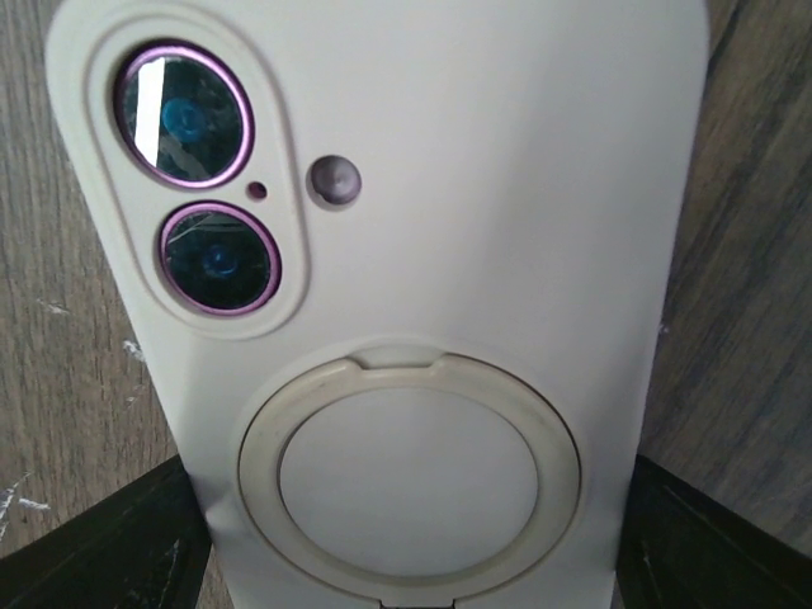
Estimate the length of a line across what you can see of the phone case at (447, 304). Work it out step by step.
True span ≈ 7.4 cm
Edge pixels: (126, 304), (662, 304)
Apparent span = 662 - 126 = 536 px
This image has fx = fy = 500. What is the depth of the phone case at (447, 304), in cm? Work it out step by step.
Depth = focal length × true span / apparent span = 500 × 7.4 / 536 = 6.9 cm
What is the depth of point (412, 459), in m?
0.078
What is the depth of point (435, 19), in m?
0.051
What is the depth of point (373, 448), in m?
0.077
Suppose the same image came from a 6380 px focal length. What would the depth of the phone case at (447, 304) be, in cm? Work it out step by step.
Depth = focal length × true span / apparent span = 6380 × 7.4 / 536 = 88.1 cm
